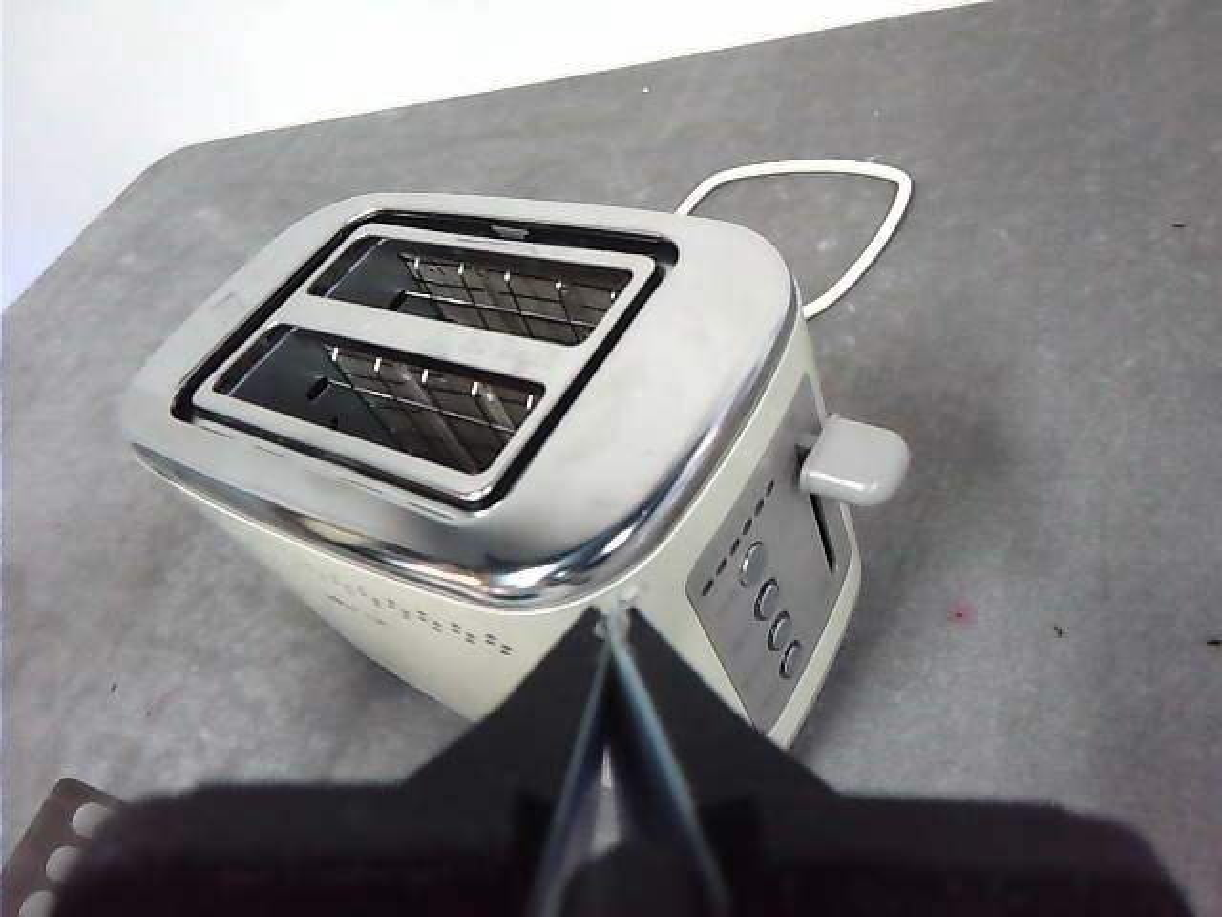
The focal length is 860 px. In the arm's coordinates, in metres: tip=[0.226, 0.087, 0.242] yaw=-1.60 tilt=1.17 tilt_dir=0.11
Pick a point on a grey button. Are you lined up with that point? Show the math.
Grey button: at (778, 635)
Going straight down, the gripper lands: below the image
Offset right in the image ≈ 0.009 m
Offset up in the image ≈ 0.084 m
Image right, in the arm's axes = (cos(yaw), sin(yaw)) = (cos(-1.60), sin(-1.60)) = (-0.029, -1.000)
Image up, in the arm's axes = (-sin(yaw), cos(yaw)) = (1.000, -0.029)
Move = offset right × image right + offset up × image up = 0.009 × (-0.029, -1.000) + 0.084 × (1.000, -0.029) = (0.084, -0.011) m
New position = tip + move = (0.226, 0.087) + (0.084, -0.011) = (0.310, 0.076) m
Distance to move = √(0.084² + (-0.011)²) = 0.085 m
Lined up (within 0.02 m)? 0.085 ≥ 0.02, so no
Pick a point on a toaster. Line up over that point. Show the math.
Toaster: at (434, 488)
Going straight down, the gripper lands: below the image
Offset right in the image ≈ -0.072 m
Offset up in the image ≈ 0.088 m
Image right, in the arm's axes = (cos(yaw), sin(yaw)) = (cos(-1.60), sin(-1.60)) = (-0.029, -1.000)
Image up, in the arm's axes = (-sin(yaw), cos(yaw)) = (1.000, -0.029)
Move = offset right × image right + offset up × image up = -0.072 × (-0.029, -1.000) + 0.088 × (1.000, -0.029) = (0.090, 0.069) m
New position = tip + move = (0.226, 0.087) + (0.090, 0.069) = (0.316, 0.156) m
Distance to move = √(0.090² + 0.069²) = 0.113 m
Lined up to begin with (within 0.02 m)? 0.113 ≥ 0.02, so no
